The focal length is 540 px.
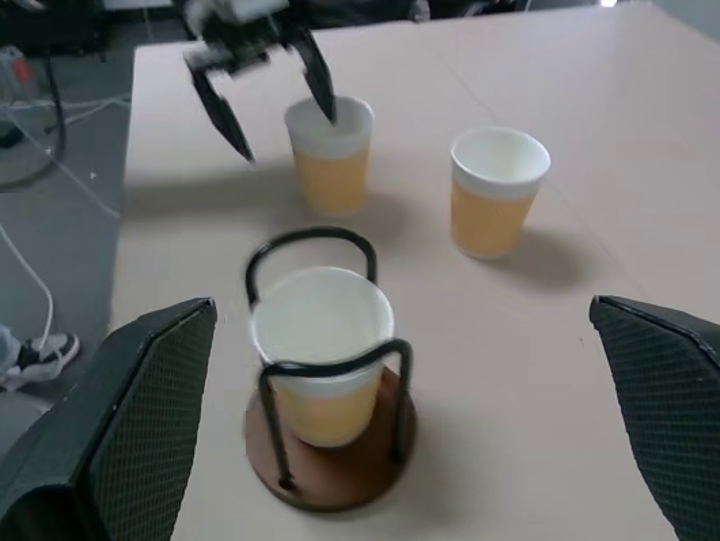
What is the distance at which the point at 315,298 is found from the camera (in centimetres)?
28.3

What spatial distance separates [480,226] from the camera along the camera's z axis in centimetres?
41.3

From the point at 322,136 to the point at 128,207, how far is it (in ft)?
0.613

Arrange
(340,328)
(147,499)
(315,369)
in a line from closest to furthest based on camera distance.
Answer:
(147,499), (315,369), (340,328)

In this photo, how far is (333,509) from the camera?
291mm

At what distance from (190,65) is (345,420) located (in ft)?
0.895

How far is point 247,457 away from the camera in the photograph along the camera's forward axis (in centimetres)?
31.4

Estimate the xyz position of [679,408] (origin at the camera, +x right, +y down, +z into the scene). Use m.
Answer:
(0.046, 0.020, 0.078)

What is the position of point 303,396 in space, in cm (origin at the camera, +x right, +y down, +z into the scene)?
(-2.7, 6.0, 25.8)

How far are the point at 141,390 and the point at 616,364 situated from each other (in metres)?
0.080

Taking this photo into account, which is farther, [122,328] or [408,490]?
[408,490]

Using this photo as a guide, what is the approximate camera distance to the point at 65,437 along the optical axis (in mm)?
60

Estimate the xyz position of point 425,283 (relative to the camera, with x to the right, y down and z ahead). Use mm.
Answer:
(50, 10, 410)

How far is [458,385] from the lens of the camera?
1.138ft

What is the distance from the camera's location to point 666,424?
81mm

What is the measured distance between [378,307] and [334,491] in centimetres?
10.8

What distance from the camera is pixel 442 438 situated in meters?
0.323

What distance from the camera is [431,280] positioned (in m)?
0.412

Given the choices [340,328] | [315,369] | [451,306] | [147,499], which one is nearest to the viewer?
[147,499]

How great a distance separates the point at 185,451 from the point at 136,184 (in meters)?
0.463

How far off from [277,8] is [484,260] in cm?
24.1

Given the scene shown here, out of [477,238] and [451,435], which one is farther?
[477,238]

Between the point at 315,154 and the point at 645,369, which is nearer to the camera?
the point at 645,369
